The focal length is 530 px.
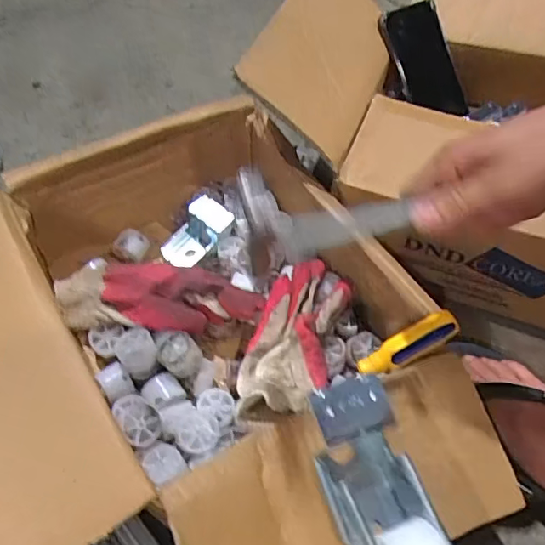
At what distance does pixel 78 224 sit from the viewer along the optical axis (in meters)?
0.586

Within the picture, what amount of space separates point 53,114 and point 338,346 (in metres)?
0.554

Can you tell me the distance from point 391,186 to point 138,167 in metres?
0.271

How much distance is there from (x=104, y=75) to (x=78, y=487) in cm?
68.9

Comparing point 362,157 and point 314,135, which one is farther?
point 314,135

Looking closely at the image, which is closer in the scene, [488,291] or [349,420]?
[349,420]

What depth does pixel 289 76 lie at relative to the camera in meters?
0.643

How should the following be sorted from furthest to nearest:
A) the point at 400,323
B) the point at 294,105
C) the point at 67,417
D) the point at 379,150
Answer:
the point at 294,105 → the point at 379,150 → the point at 400,323 → the point at 67,417

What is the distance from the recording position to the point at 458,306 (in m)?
0.594

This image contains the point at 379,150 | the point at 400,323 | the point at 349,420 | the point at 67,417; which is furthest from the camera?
the point at 379,150

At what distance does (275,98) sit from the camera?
2.187ft

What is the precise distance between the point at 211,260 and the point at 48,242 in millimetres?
175

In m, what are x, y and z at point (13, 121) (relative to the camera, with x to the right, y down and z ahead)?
(-0.375, -0.219, 0.772)

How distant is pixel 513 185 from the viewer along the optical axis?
0.314m

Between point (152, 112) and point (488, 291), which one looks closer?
point (488, 291)

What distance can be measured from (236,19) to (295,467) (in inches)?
34.83

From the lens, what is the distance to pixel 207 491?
369 mm

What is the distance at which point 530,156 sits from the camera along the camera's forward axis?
311 mm

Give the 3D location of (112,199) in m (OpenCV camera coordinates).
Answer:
(-0.177, -0.081, 0.590)

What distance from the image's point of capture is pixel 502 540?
467 millimetres

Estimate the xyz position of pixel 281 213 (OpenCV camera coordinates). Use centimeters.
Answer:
(1.1, -6.7, 61.0)

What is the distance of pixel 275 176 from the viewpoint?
0.614 meters

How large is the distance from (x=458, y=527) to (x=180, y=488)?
21.7 cm
